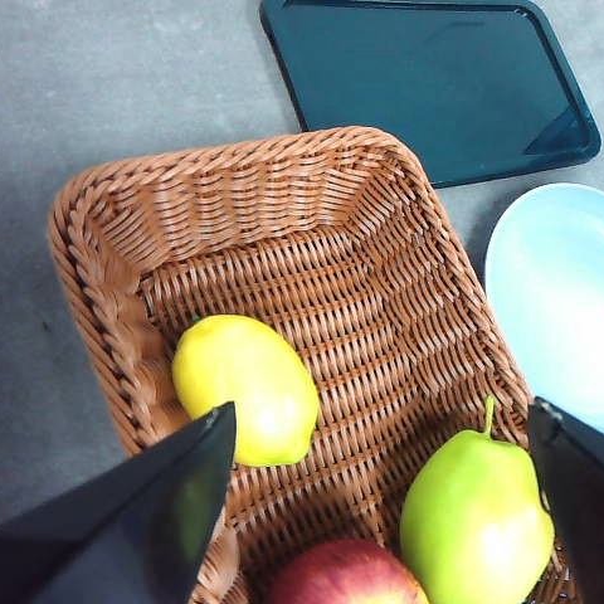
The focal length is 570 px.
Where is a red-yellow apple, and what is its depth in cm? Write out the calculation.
Position in the image: (344, 580)
Endpoints: (279, 571), (409, 571)
Size in pixels = 409 − 279 = 130 px
Physical size ≈ 5.6 cm
Distance = focal length × physical size / size in pixels = 570 × 5.6 / 130 = 24.6 cm
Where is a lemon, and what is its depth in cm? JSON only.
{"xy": [246, 389], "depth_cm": 25.3}
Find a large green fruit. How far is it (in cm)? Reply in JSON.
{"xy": [476, 521], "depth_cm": 26.6}
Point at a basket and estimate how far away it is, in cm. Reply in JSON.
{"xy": [87, 252], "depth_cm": 24.7}
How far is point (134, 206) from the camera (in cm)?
27.4
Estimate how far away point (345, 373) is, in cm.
33.2
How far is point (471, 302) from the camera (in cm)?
31.9
